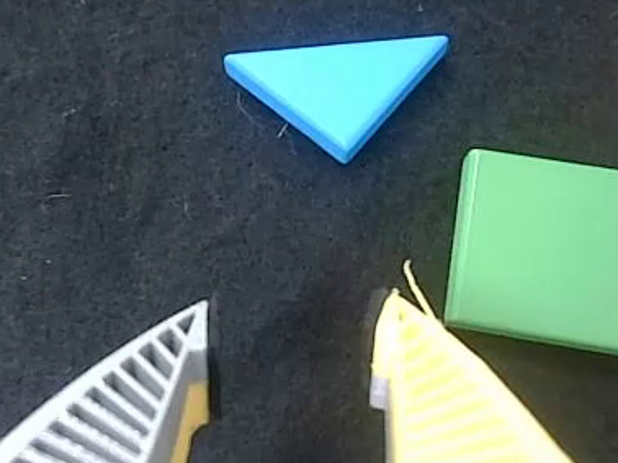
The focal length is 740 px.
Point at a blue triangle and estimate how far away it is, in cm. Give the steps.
Pixel: (344, 84)
Edges: (335, 44), (345, 162)
Apparent size = √((345 − 335)² + (162 − 44)²) = 118 px
True size ≈ 2.6 cm
Depth = focal length × true size / apparent size = 740 × 2.6 / 118 = 16.3 cm
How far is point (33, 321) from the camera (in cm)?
15.6
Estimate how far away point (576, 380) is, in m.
0.145
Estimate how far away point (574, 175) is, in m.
0.144
